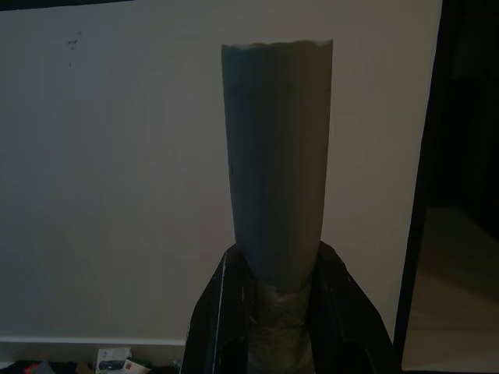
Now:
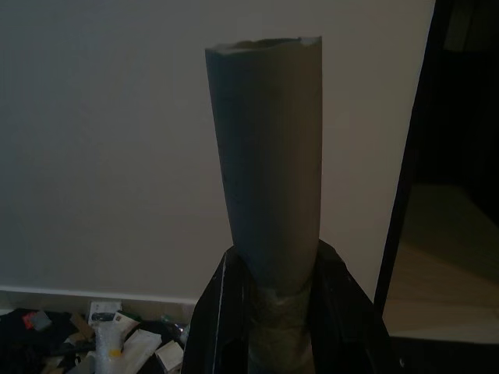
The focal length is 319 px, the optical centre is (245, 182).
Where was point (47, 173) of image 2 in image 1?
[54, 217]
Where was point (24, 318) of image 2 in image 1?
[26, 370]
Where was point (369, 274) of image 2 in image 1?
[388, 306]
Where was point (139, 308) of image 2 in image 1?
[150, 353]
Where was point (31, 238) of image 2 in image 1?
[36, 284]
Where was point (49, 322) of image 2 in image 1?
[53, 373]
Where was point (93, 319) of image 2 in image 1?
[101, 368]
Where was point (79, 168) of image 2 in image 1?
[87, 211]
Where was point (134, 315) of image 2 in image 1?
[145, 362]
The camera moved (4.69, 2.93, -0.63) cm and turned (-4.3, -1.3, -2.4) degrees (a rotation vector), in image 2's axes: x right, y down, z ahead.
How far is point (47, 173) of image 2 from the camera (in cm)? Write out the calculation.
Same point in image 1: (54, 217)
Lens distortion: small
With the camera's turn undone = (54, 217) rotated by (4.3, 1.3, 2.4) degrees = (64, 185)
Disparity in x = 64 - 47 = 17 px
Pixels from centre = 64 - 245 = -181 px
Depth = (focal length · move right - pixels from centre · move ahead) / disparity = (319 · 4.69 - (-181) · (-0.63)) / 17 = (1496.11 - 114.03) / 17 = 1382.08 / 17 = 81.3 cm
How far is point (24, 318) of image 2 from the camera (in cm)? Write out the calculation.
Same point in image 1: (26, 370)
Lens distortion: small
With the camera's turn undone = (26, 370) rotated by (4.3, 1.3, 2.4) degrees = (38, 328)
Disparity in x = 38 - 24 = 14 px
Pixels from centre = 38 - 245 = -207 px
Depth = (focal length · move right - pixels from centre · move ahead) / disparity = (319 · 4.69 - (-207) · (-0.63)) / 14 = (1496.11 - 130.41) / 14 = 1365.7 / 14 = 97.5 cm
